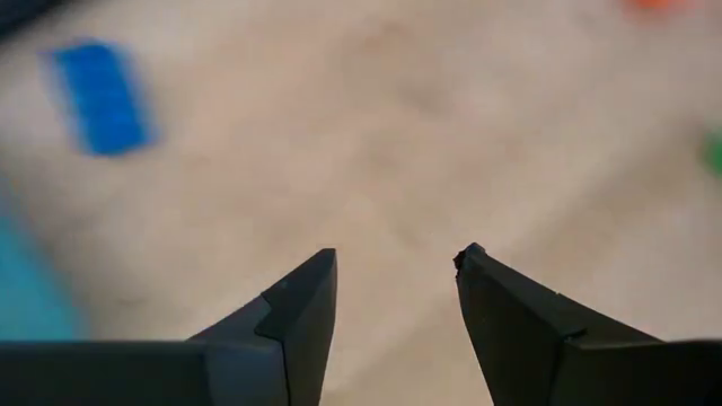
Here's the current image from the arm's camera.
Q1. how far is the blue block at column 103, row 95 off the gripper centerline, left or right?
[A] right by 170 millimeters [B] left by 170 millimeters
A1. [B]

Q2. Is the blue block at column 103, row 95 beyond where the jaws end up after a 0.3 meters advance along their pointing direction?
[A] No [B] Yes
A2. [A]

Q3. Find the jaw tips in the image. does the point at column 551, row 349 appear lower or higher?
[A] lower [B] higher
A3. [A]

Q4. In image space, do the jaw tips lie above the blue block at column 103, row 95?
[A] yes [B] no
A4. [B]

